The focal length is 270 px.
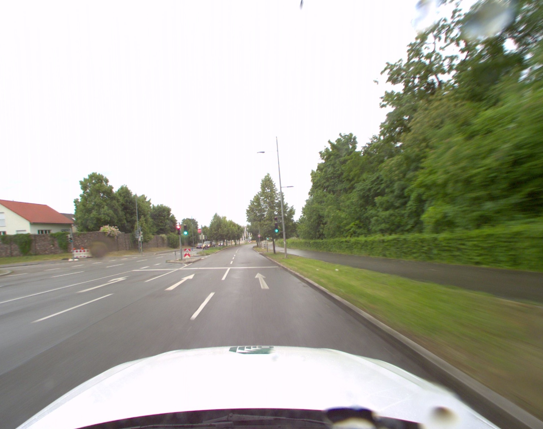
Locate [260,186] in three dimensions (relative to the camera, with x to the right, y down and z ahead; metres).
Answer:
(-1.42, -3.06, 31.91)

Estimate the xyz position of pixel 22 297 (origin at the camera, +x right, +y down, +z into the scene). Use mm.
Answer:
(-7435, 2411, 7289)

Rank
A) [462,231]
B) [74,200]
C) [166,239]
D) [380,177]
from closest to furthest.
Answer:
[462,231] → [380,177] → [74,200] → [166,239]

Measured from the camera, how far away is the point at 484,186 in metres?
11.0

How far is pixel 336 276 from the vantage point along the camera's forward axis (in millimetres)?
9770

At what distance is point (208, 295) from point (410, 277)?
5452mm

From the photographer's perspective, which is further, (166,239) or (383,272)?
(166,239)

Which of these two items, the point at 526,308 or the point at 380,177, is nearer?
the point at 526,308

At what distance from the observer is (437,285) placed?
613cm

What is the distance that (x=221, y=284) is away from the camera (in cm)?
929

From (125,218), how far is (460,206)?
5472 centimetres

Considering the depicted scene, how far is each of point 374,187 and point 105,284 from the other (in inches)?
782

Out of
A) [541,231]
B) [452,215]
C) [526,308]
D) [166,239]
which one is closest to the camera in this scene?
[526,308]

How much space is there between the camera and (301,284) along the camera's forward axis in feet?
30.2

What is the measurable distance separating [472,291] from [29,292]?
12115 mm

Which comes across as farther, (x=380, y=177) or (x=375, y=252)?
(x=380, y=177)

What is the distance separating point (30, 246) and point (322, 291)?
4099 cm

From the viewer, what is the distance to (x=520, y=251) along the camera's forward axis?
8.65 meters

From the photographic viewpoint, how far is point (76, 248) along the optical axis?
33.8 meters

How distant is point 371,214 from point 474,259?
44.2 feet

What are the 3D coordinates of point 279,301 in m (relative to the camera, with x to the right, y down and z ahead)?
(0.18, 2.14, 6.61)

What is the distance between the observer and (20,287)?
30.4 ft

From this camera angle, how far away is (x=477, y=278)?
6924 mm
